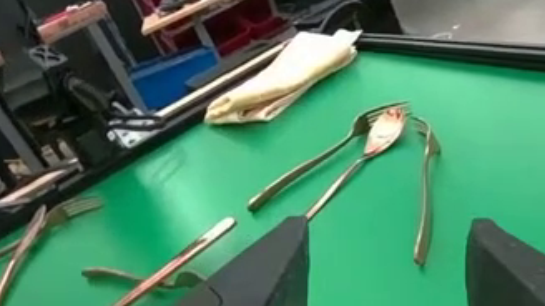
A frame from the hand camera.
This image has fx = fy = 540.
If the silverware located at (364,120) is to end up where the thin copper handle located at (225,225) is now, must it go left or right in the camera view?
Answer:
Left.
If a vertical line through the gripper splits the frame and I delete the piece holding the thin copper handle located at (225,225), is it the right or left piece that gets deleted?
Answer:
Left.
